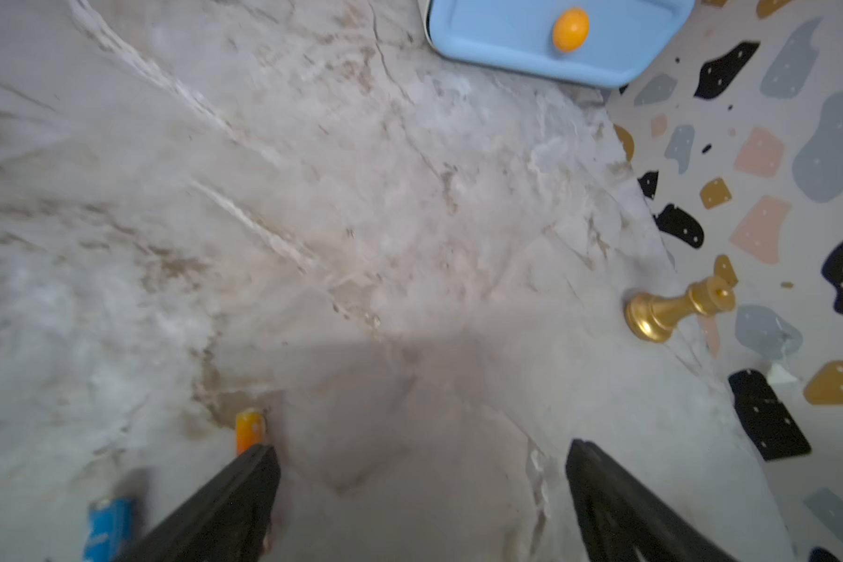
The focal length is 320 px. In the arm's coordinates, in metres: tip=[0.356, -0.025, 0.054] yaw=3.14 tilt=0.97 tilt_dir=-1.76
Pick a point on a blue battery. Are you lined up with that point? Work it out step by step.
Blue battery: pixel (110, 522)
Spot straight below the gripper: (401, 458)
Gap right in the picture: about -0.089 m
Gap up in the picture: about -0.016 m
Picture right, in the arm's axes = (cos(yaw), sin(yaw)) = (cos(3.14), sin(3.14)) = (-1.000, 0.002)
Picture up, in the arm's axes = (-sin(yaw), cos(yaw)) = (-0.002, -1.000)
Move = gap right * picture right + gap up * picture up = -0.089 * (-1.000, 0.002) + (-0.016) * (-0.002, -1.000) = (0.089, 0.016) m
Target = tip + move = (0.356, -0.025) + (0.089, 0.016) = (0.445, -0.009) m
Length of the move = sqrt(0.089^2 + 0.016^2) = 0.090 m
Lined up (within 0.02 m)? 0.090 >= 0.02, so no
